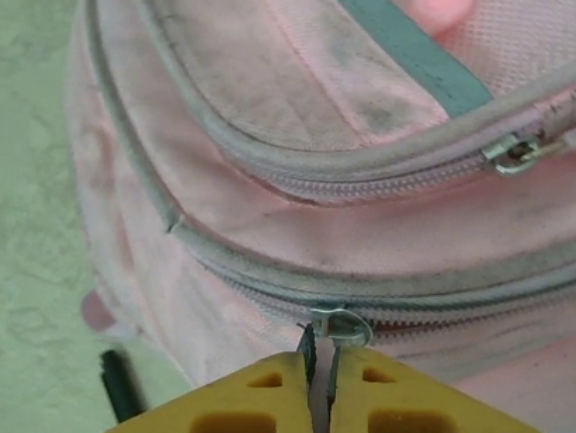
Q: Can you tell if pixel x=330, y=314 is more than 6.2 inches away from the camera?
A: No
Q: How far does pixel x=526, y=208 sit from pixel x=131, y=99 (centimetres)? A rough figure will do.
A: 11 centimetres
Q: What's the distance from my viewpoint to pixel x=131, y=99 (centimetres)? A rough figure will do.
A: 16 centimetres
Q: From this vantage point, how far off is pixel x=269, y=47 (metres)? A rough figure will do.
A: 0.14 metres
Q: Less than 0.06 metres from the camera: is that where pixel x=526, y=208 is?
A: No
